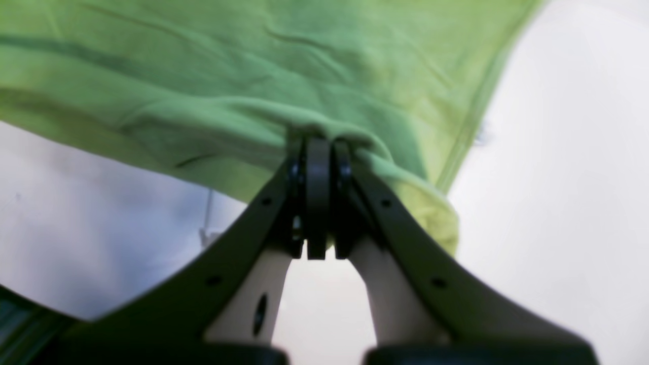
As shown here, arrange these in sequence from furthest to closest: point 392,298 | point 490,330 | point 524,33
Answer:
point 524,33 → point 392,298 → point 490,330

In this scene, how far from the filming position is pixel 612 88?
16.7 cm

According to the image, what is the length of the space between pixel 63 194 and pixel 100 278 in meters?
0.072

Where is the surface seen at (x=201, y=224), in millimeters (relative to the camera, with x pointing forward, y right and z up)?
(203, -90, -31)

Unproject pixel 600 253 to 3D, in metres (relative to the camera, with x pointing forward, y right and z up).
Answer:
(0.201, 0.202, -0.052)

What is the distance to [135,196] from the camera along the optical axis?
0.197 m

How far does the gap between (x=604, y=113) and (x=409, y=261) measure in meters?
0.200

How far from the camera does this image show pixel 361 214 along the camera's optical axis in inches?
3.28

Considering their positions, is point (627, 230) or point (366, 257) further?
point (627, 230)

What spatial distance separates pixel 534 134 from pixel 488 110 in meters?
0.036

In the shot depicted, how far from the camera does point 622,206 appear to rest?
0.190m

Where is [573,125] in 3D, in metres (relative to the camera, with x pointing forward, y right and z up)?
(0.174, 0.157, 0.036)

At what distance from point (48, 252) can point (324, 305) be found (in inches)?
8.72

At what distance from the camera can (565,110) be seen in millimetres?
172

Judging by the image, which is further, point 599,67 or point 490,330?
point 599,67

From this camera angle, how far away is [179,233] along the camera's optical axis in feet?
0.674

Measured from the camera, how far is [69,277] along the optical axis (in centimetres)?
22.2

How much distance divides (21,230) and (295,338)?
23.1 centimetres

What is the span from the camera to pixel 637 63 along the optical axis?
162 mm

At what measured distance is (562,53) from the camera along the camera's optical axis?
0.162 metres

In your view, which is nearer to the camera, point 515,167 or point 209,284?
point 209,284

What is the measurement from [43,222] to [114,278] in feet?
0.214

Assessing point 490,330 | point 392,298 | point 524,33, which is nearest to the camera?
point 490,330
